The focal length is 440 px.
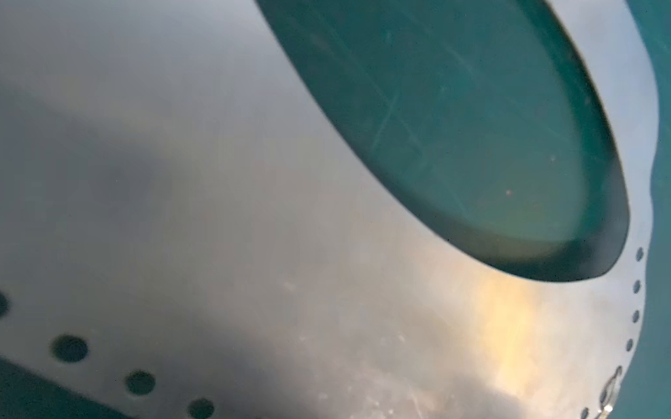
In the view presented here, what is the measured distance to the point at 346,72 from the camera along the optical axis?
0.087 m

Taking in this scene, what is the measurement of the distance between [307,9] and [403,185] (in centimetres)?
3.3

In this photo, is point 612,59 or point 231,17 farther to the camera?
point 612,59

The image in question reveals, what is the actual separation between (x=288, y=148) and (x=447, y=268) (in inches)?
1.62

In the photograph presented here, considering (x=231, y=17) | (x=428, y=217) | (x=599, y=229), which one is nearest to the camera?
(x=231, y=17)

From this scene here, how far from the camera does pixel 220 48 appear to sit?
0.246ft

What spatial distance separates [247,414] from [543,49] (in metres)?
0.097

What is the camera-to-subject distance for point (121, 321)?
7.4 cm

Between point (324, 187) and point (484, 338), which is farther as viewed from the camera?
point (484, 338)

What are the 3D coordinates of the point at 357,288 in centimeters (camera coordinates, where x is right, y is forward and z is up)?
(0.4, 8.7, -1.5)

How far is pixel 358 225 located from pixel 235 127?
0.083 feet

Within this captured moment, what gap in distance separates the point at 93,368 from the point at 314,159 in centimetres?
4.6

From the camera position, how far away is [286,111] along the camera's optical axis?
0.260 ft

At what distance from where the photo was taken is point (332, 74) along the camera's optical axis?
8.6cm

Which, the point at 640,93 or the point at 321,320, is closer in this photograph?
the point at 321,320

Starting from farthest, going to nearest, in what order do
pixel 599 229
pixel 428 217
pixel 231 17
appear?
1. pixel 599 229
2. pixel 428 217
3. pixel 231 17

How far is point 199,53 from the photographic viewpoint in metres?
0.074

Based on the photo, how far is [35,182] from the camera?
0.227 ft

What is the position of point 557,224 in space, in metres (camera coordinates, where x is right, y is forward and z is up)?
(0.061, 0.114, -0.003)

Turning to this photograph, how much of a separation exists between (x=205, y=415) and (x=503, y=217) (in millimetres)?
78

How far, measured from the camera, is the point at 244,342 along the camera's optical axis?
81 mm

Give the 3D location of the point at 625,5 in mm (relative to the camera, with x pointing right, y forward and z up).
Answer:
(70, 106, 46)

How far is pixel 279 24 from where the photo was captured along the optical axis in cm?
8.2
